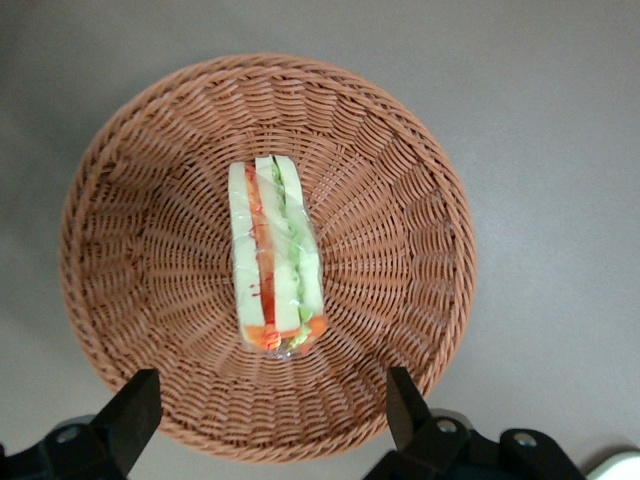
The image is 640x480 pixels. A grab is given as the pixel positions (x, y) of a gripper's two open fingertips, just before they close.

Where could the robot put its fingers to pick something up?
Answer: [[228, 285], [333, 262]]

